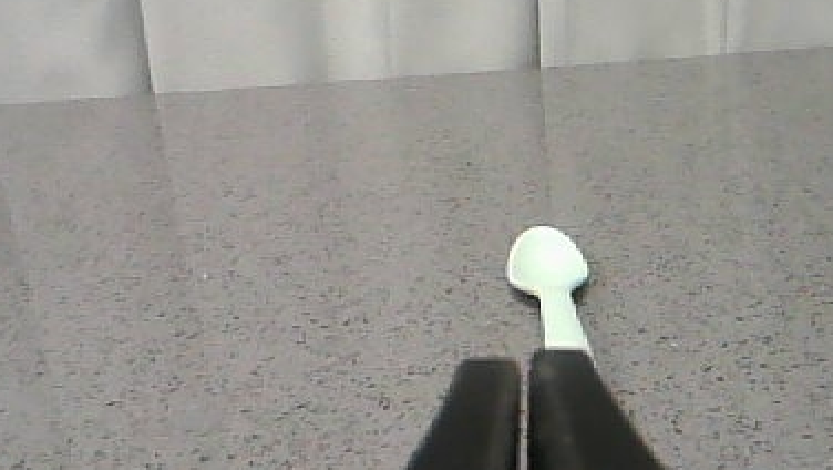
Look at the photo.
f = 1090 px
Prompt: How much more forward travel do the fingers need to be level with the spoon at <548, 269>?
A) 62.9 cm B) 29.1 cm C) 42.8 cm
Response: B)

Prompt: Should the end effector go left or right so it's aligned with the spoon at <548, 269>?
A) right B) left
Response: A)

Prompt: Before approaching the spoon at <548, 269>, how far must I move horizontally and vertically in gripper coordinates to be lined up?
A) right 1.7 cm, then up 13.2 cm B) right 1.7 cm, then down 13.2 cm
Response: B)

